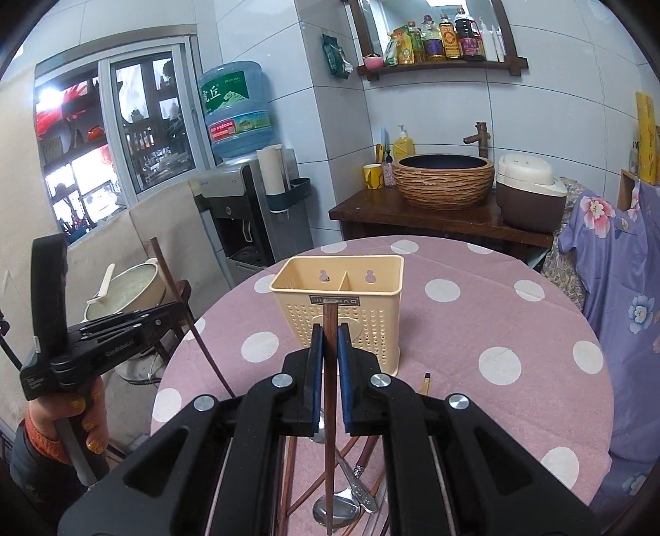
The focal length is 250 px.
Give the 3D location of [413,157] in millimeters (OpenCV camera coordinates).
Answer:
(343, -447, 933)

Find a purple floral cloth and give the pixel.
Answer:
(619, 289)

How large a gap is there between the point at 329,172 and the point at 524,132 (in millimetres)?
862

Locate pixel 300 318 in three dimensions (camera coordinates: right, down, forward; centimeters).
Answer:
(-3.4, 6.0, 28.9)

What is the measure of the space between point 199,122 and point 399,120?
92.2 cm

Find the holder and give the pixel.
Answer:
(342, 305)

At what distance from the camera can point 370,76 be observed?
931 mm

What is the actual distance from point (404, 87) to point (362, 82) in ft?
0.686

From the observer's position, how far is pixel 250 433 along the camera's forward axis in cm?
5.3

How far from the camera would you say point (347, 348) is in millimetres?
93

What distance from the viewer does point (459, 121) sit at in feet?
2.811

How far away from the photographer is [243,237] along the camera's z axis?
103.6cm

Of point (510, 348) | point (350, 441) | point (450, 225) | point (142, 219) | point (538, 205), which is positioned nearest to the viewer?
point (350, 441)

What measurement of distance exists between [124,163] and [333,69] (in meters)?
0.889

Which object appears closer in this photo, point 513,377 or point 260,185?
point 513,377

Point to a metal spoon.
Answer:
[336,509]

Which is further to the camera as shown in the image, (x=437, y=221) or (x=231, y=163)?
(x=231, y=163)

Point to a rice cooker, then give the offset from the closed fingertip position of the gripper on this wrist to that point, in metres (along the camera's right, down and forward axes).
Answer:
(528, 194), offset (0.512, -0.223, 0.355)

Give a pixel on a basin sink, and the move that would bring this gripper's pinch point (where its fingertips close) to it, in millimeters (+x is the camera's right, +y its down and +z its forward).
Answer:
(444, 179), offset (341, -296, 543)

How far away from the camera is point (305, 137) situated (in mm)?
889

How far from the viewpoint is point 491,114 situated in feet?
2.483

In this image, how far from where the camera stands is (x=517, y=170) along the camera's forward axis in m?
0.486
